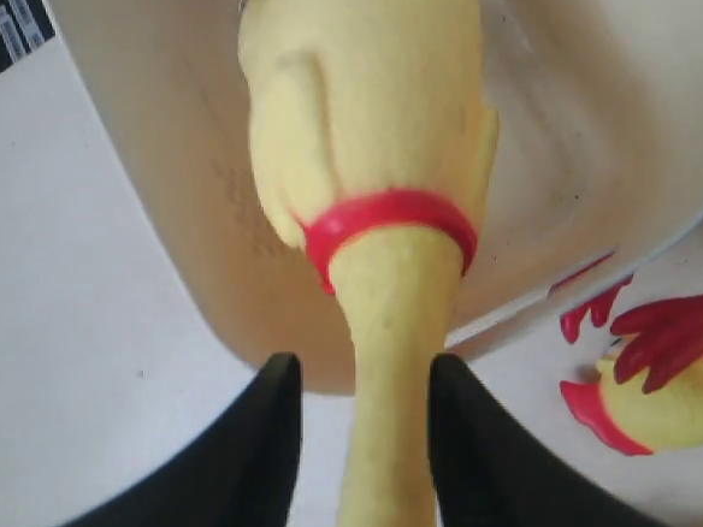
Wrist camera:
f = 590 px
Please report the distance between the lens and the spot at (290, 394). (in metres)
That's 0.102 m.
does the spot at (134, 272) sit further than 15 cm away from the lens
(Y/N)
Y
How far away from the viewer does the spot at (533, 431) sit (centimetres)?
Its depth is about 30.4 cm.
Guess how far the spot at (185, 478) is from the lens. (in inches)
I'd estimate 3.0 in.
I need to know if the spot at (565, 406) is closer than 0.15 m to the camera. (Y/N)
N
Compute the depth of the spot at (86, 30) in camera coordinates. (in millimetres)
The depth is 207 mm.
